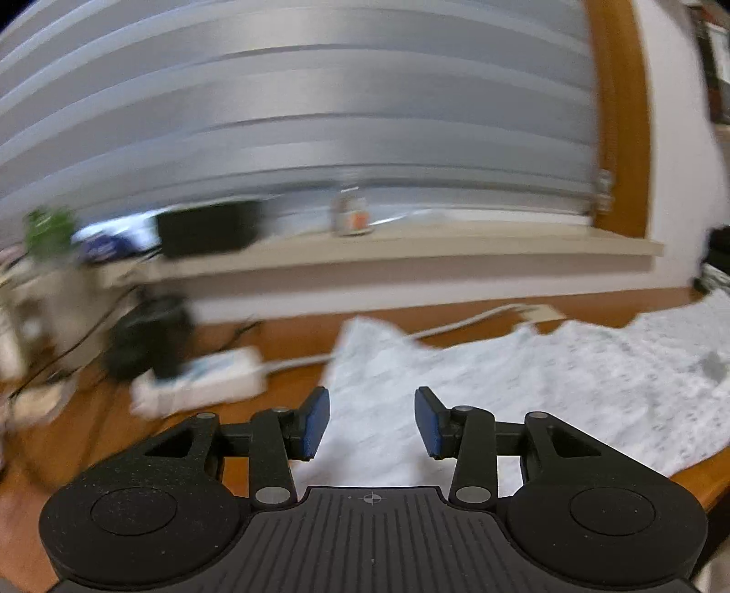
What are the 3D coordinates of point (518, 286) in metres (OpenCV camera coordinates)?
(0.240, -0.039, 0.518)

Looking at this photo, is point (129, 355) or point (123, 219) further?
point (123, 219)

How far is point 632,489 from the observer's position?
49mm

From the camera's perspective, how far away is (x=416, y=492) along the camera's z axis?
0.061 meters

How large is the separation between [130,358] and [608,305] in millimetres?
702

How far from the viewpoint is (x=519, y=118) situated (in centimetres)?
47.3

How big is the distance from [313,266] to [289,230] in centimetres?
5.9

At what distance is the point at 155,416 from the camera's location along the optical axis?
0.851ft

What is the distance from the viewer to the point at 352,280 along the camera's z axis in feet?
1.560

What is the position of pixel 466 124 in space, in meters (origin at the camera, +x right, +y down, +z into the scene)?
(0.151, -0.294, 0.469)

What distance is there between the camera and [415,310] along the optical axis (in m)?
0.490

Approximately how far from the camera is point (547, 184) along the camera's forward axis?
1.727 feet

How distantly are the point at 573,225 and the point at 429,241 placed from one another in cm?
36.8

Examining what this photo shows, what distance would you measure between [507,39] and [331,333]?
56.4 cm

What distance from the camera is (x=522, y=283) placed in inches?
20.36

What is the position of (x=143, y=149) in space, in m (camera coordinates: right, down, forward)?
(-0.354, -0.251, 0.404)

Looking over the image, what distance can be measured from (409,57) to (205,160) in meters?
0.345

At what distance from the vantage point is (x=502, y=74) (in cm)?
43.7

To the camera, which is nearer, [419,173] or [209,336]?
[209,336]

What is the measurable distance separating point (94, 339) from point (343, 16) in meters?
0.571

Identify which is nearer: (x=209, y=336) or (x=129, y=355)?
(x=129, y=355)
